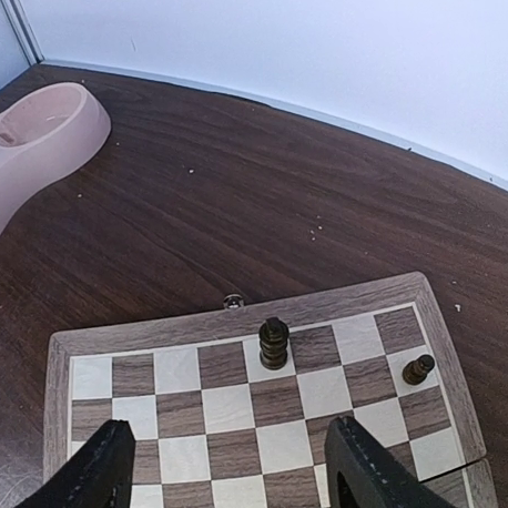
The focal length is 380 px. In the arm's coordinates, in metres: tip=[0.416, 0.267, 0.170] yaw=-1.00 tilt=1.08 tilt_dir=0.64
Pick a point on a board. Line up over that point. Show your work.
Board: pixel (230, 430)
Going straight down, the gripper lands at: (257, 466)
Gap right in the image ~ -0.016 m
Gap up in the image ~ 0.023 m
Image right, in the arm's axes = (cos(yaw), sin(yaw)) = (cos(-1.00), sin(-1.00)) = (0.540, -0.841)
Image up, in the arm's axes = (-sin(yaw), cos(yaw)) = (0.841, 0.540)
Move = gap right * image right + gap up * image up = -0.016 * (0.540, -0.841) + 0.023 * (0.841, 0.540) = (0.011, 0.026) m
Goal = tip + move = (0.416, 0.267) + (0.011, 0.026) = (0.427, 0.293) m
Length of the move = sqrt(0.011**2 + 0.026**2) = 0.028 m
Lined up to begin with (within 0.02 m)? 0.028 >= 0.02, so no
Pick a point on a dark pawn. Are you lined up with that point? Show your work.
Dark pawn: pixel (274, 333)
Going straight down, the gripper lands at: (257, 466)
Gap right in the image ~ 0.014 m
Gap up in the image ~ 0.067 m
Image right, in the arm's axes = (cos(yaw), sin(yaw)) = (cos(-1.00), sin(-1.00)) = (0.540, -0.841)
Image up, in the arm's axes = (-sin(yaw), cos(yaw)) = (0.841, 0.540)
Move = gap right * image right + gap up * image up = 0.014 * (0.540, -0.841) + 0.067 * (0.841, 0.540) = (0.064, 0.024) m
Goal = tip + move = (0.416, 0.267) + (0.064, 0.024) = (0.480, 0.291) m
Length of the move = sqrt(0.064**2 + 0.024**2) = 0.068 m
Lined up (within 0.02 m)? 0.068 >= 0.02, so no
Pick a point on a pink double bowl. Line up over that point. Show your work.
Pink double bowl: pixel (69, 133)
Going straight down, the gripper lands at: (257, 466)
Gap right in the image ~ -0.189 m
Gap up in the image ~ 0.317 m
Image right, in the arm's axes = (cos(yaw), sin(yaw)) = (cos(-1.00), sin(-1.00)) = (0.540, -0.841)
Image up, in the arm's axes = (-sin(yaw), cos(yaw)) = (0.841, 0.540)
Move = gap right * image right + gap up * image up = -0.189 * (0.540, -0.841) + 0.317 * (0.841, 0.540) = (0.165, 0.330) m
Goal = tip + move = (0.416, 0.267) + (0.165, 0.330) = (0.581, 0.597) m
Length of the move = sqrt(0.165**2 + 0.330**2) = 0.369 m
Lined up to begin with (within 0.02 m)? 0.369 >= 0.02, so no
